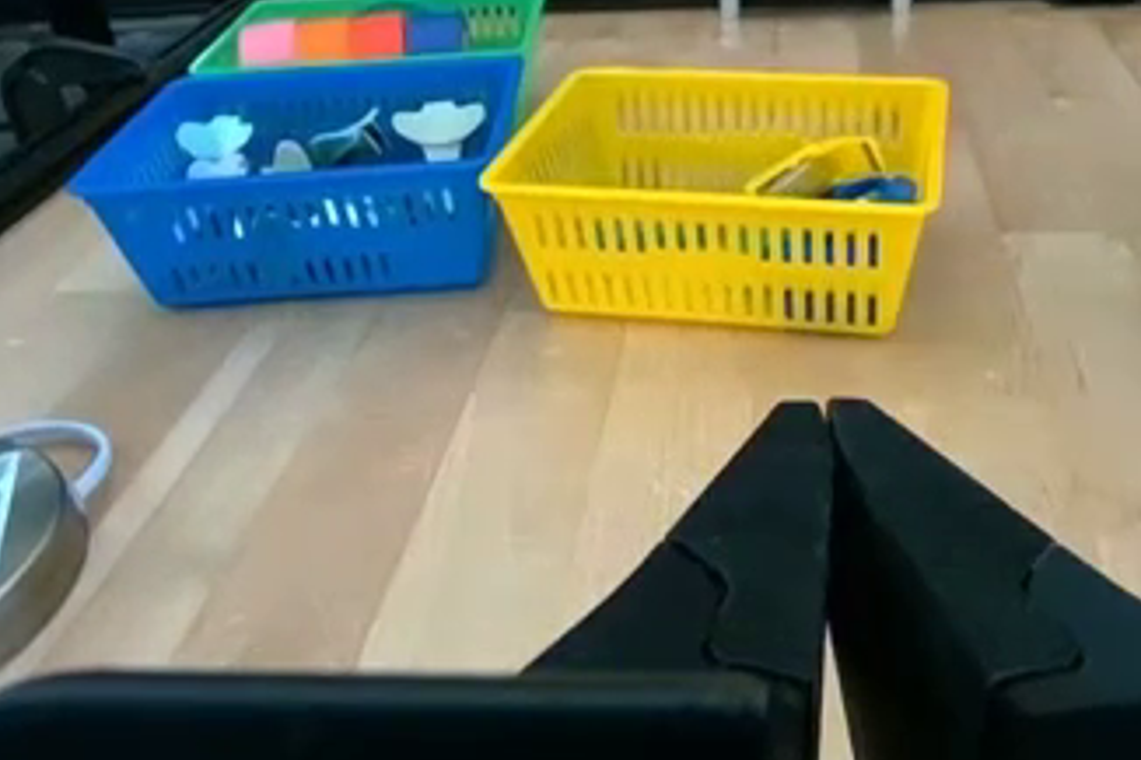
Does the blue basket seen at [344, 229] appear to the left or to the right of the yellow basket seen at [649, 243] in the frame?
left
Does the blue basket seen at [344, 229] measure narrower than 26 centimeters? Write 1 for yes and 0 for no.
1
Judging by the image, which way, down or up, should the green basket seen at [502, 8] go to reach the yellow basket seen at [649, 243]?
down
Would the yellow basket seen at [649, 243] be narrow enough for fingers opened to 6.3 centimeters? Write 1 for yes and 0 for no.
0
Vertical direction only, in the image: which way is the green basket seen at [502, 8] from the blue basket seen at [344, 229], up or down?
up
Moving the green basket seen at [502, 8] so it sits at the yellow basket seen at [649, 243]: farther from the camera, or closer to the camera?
closer
